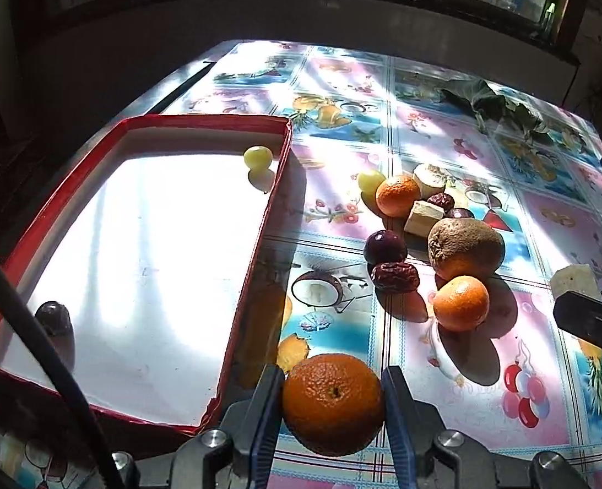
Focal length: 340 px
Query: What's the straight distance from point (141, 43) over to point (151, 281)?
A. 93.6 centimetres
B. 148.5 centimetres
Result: B
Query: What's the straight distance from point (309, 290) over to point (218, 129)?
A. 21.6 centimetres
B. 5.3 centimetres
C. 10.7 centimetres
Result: A
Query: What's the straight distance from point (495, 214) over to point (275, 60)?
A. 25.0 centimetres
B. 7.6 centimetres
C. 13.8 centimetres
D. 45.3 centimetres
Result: D
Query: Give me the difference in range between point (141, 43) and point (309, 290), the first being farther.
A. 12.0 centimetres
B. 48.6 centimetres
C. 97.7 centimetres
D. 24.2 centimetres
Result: C
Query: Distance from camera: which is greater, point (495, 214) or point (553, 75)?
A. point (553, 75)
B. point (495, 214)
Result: A
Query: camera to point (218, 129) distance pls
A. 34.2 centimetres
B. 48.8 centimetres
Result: A
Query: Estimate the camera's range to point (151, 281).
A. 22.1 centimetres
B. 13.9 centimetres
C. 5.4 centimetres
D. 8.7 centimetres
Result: A
